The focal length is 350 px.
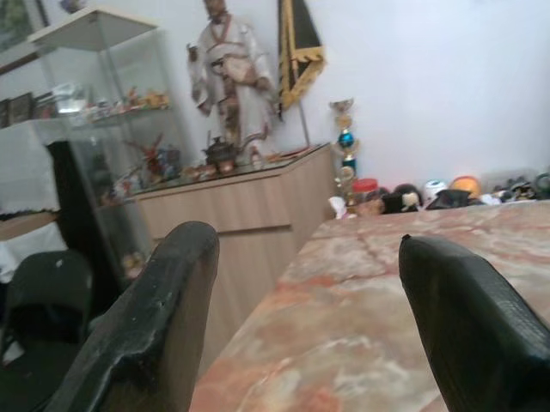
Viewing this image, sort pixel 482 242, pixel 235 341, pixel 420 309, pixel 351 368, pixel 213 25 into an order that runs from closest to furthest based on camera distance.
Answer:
pixel 420 309 < pixel 351 368 < pixel 235 341 < pixel 482 242 < pixel 213 25

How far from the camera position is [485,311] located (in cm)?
6.5

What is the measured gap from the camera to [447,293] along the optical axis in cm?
7.7

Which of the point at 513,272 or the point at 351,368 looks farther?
the point at 513,272

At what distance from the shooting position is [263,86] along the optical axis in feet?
4.443

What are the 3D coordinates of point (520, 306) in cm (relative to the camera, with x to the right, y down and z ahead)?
(4.6, 1.9, 6.4)

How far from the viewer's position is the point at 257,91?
53.07 inches

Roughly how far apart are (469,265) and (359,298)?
49.9 cm

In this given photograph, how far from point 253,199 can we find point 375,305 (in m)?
0.611

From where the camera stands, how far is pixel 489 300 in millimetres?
66

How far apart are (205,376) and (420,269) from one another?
1.413ft

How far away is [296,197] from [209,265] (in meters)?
0.983

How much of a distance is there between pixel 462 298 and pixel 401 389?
344 millimetres

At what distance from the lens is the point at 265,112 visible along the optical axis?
137.0 centimetres

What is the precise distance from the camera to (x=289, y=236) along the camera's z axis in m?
1.053

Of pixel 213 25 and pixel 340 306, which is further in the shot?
pixel 213 25

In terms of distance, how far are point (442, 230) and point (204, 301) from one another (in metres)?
0.757

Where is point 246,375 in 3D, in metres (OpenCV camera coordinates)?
(-0.036, 0.211, 0.432)

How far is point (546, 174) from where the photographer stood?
4.097 feet

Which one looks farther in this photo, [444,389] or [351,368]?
[351,368]

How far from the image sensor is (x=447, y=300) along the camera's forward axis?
0.253 feet

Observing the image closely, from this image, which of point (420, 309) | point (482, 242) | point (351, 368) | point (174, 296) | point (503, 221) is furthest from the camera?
point (503, 221)

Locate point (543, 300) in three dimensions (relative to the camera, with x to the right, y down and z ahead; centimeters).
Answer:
(34.6, 12.2, 44.2)
